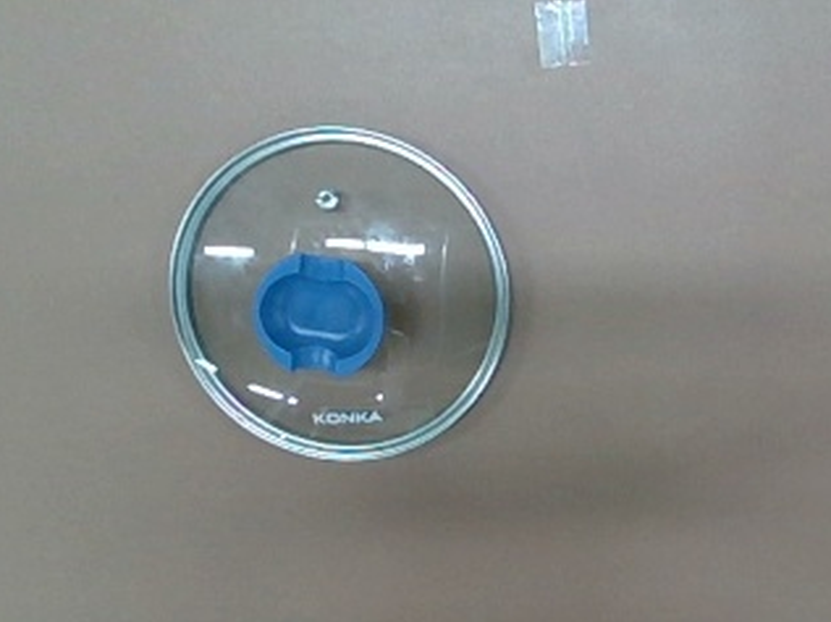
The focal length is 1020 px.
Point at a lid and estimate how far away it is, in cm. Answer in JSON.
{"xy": [342, 292], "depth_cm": 46.8}
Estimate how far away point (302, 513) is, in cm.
54.9
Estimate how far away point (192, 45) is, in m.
0.486
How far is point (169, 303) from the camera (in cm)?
51.8
